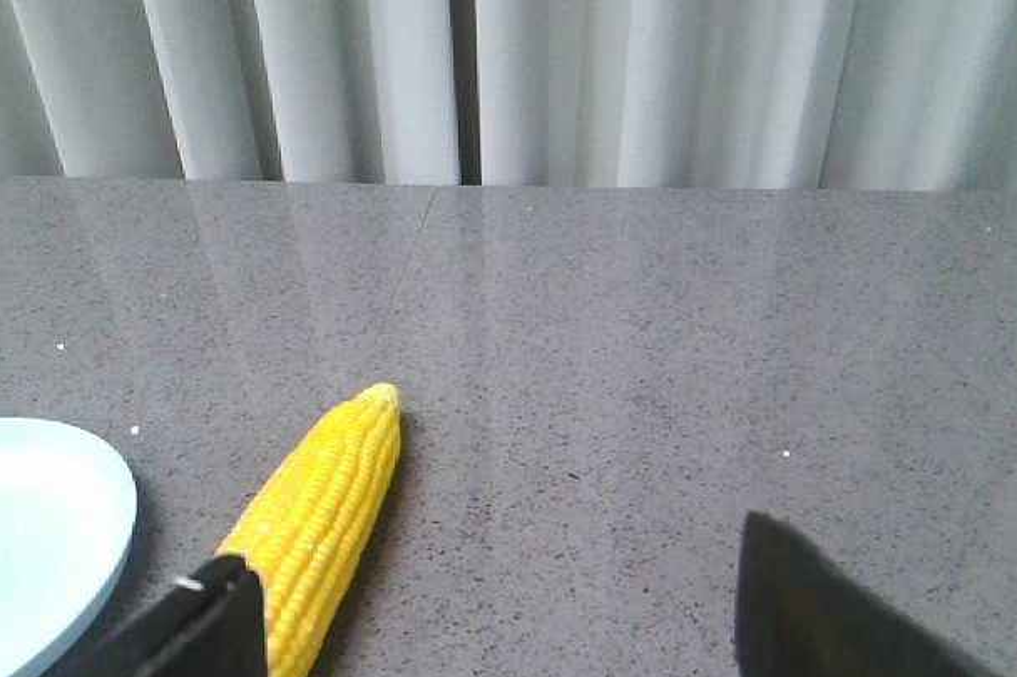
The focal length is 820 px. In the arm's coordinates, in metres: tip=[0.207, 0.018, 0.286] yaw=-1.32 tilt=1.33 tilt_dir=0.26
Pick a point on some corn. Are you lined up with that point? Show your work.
Corn: at (303, 530)
Spot straight below the gripper: below the picture
Error right in the picture ≈ -0.083 m
Error up in the picture ≈ 0.149 m
Picture right, in the arm's axes = (cos(yaw), sin(yaw)) = (cos(-1.32), sin(-1.32)) = (0.248, -0.969)
Picture up, in the arm's axes = (-sin(yaw), cos(yaw)) = (0.969, 0.248)
Move = error right × picture right + error up × picture up = -0.083 × (0.248, -0.969) + 0.149 × (0.969, 0.248) = (0.124, 0.117) m
Target = tip + move = (0.207, 0.018) + (0.124, 0.117) = (0.331, 0.135) m
Distance to move = √(0.124² + 0.117²) = 0.170 m
Lined up (within 0.02 m)? 0.170 ≥ 0.02, so no
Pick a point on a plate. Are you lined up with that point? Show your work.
Plate: at (47, 492)
Spot straight below the gripper: below the picture
Error right in the picture ≈ -0.223 m
Error up in the picture ≈ 0.217 m
Picture right, in the arm's axes = (cos(yaw), sin(yaw)) = (cos(-1.32), sin(-1.32)) = (0.248, -0.969)
Picture up, in the arm's axes = (-sin(yaw), cos(yaw)) = (0.969, 0.248)
Move = error right × picture right + error up × picture up = -0.223 × (0.248, -0.969) + 0.217 × (0.969, 0.248) = (0.155, 0.270) m
Target = tip + move = (0.207, 0.018) + (0.155, 0.270) = (0.362, 0.288) m
Distance to move = √(0.155² + 0.270²) = 0.311 m
Lined up (within 0.02 m)? 0.311 ≥ 0.02, so no
